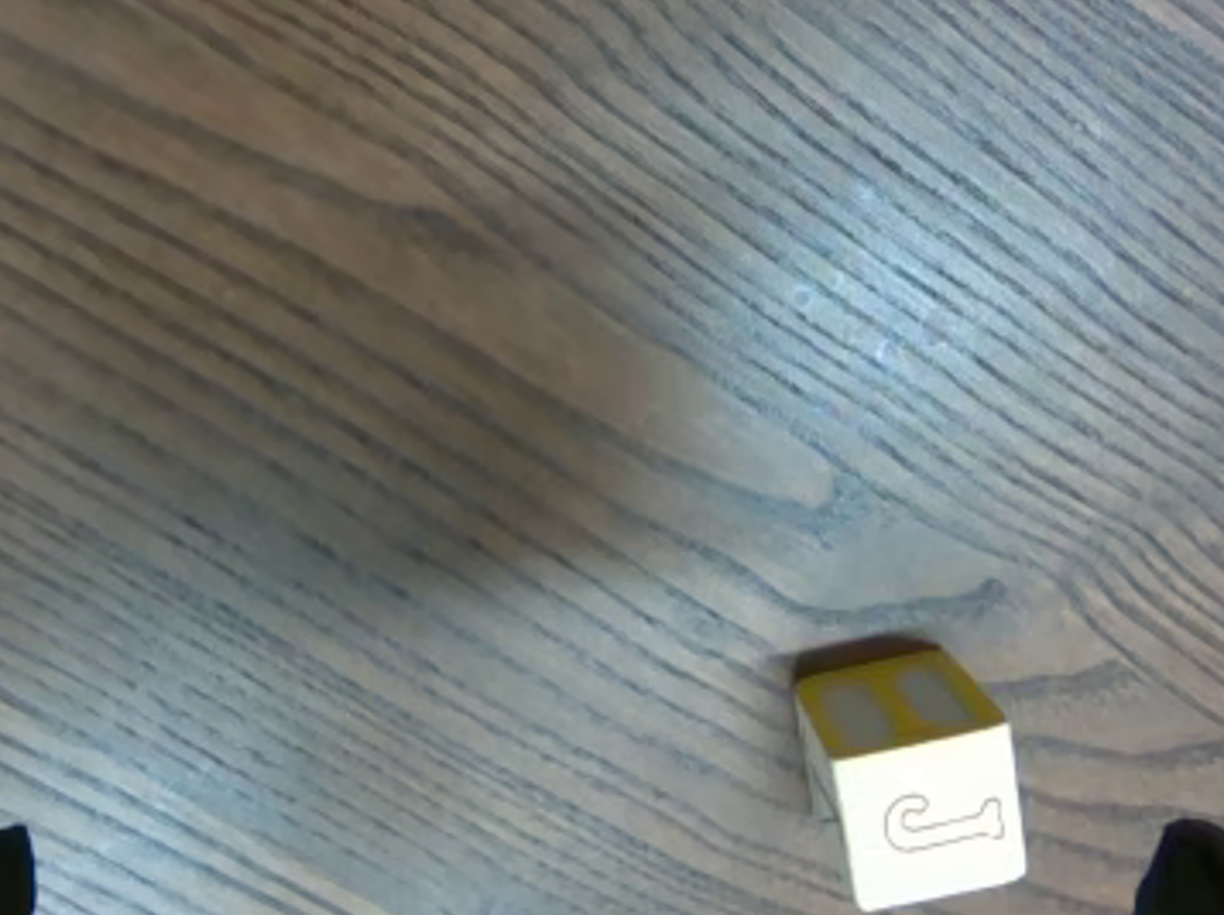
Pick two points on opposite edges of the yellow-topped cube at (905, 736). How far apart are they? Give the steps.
Real size ≈ 4.6 cm
Endpoints: (887, 643), (938, 899)
Size in the image = √((938 - 887)² + (899 - 643)²) = 261 px
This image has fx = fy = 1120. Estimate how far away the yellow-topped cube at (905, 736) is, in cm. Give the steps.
Distance = focal length · real size / size in the image = 1120 · 4.6 / 261 = 19.7 cm
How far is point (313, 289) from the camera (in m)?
0.19
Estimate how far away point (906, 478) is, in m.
0.20
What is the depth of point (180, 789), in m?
0.21
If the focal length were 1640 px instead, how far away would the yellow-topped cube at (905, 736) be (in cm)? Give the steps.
Distance = focal length · real size / size in the image = 1640 · 4.6 / 261 = 28.9 cm
